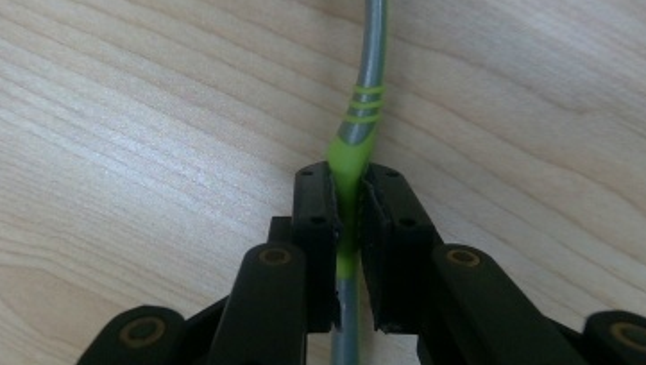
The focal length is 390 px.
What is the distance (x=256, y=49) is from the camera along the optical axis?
10.9 centimetres

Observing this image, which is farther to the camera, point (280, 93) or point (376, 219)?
point (280, 93)

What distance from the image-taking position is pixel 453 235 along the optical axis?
121 mm

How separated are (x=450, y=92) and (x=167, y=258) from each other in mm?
100

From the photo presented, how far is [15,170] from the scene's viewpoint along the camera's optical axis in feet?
0.379

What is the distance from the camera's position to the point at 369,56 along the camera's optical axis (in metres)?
0.088

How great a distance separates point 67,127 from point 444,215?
11.7 centimetres

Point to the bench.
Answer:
(108, 99)

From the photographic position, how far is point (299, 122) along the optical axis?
11.4 centimetres

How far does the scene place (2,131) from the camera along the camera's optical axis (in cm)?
11.3

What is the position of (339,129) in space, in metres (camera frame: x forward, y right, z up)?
(0.102, 0.004, 0.014)

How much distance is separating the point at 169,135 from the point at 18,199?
0.175ft

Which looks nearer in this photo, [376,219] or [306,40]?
[376,219]

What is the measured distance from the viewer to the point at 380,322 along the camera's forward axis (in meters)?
0.082

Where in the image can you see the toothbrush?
[357, 133]

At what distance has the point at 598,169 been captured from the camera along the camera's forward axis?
0.384 feet

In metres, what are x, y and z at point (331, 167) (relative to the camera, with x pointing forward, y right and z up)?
(0.098, 0.002, 0.004)

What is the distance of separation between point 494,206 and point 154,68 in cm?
10.9
